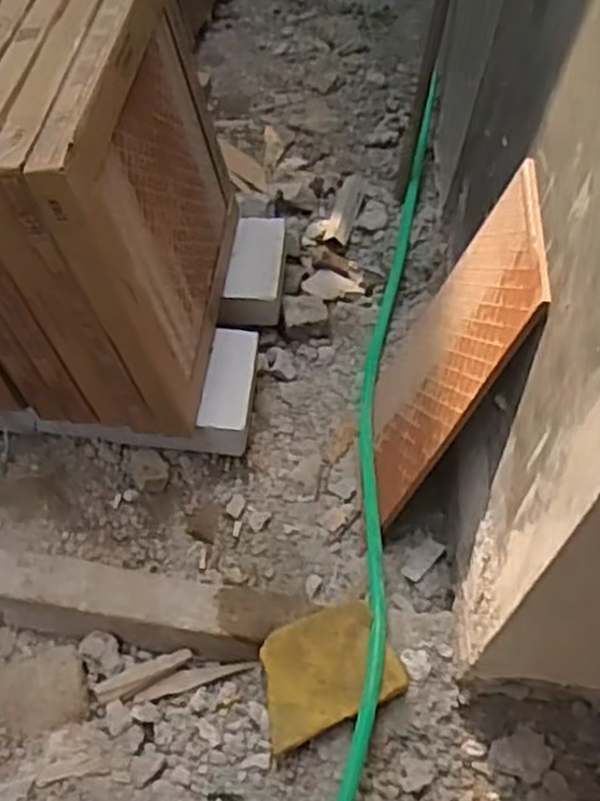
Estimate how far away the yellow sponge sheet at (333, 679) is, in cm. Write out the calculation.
Endpoints: (269, 741), (407, 671)
True size ≈ 18.8 cm
Size in pixels = √((407 - 269)² + (741 - 671)²) = 155 px
Focal length ≈ 810 px
Distance from the camera = focal length × true size / size in pixels = 810 × 18.8 / 155 = 98.2 cm
